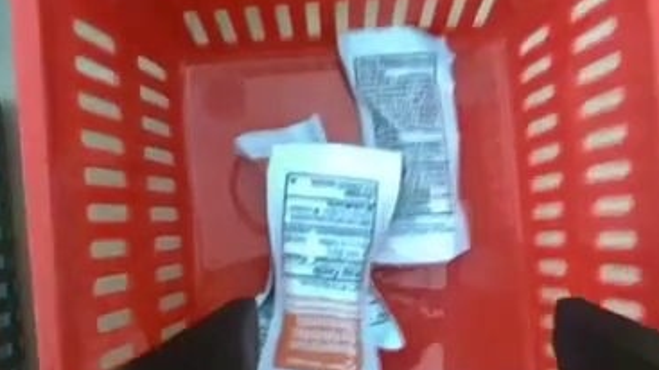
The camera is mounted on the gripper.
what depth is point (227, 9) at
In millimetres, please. about 137 mm
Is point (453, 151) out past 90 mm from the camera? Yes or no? yes
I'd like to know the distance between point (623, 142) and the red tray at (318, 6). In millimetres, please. about 73 mm
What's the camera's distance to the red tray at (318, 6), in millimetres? about 138 mm
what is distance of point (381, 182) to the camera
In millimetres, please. about 137 mm
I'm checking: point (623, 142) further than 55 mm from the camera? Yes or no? yes
